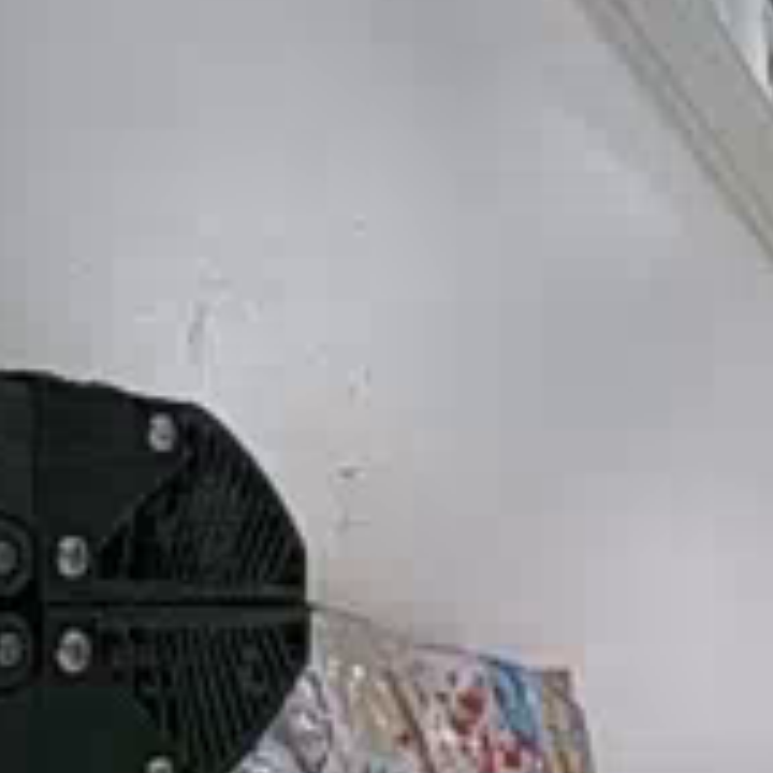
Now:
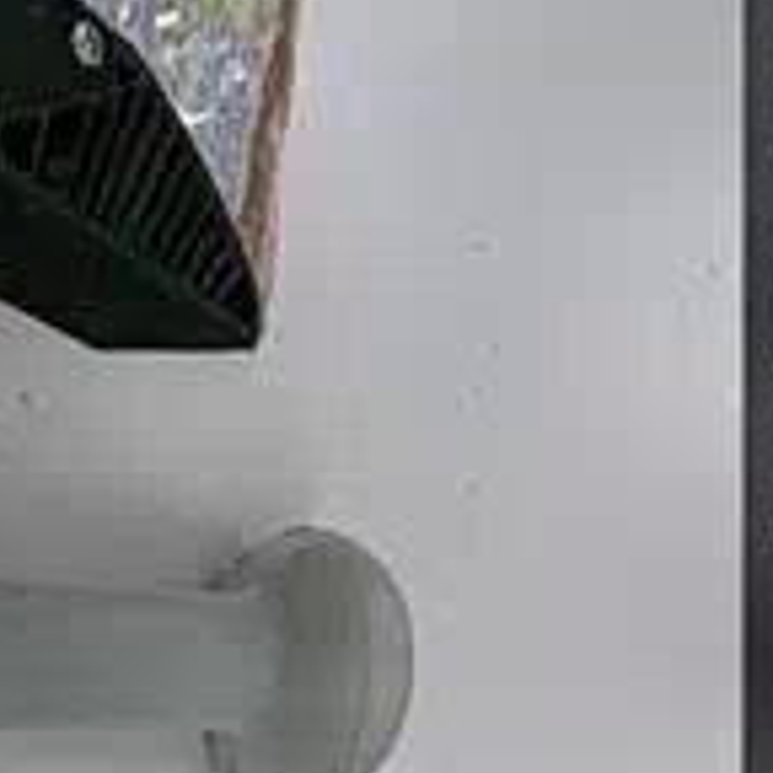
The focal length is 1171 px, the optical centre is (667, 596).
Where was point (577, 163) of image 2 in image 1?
out of view
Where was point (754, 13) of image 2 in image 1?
hidden
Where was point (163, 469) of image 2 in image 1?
out of view
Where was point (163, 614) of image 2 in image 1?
out of view
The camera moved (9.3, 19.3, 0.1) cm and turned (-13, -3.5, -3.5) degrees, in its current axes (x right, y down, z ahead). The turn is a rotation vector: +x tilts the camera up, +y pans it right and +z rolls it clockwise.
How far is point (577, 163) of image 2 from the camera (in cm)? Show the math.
Match in image 1: out of view, so can't triangulate
Estimated depth ≈ 48.1 cm
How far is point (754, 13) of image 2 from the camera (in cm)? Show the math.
Match in image 1: hidden, so can't triangulate
Estimated depth ≈ 245.6 cm
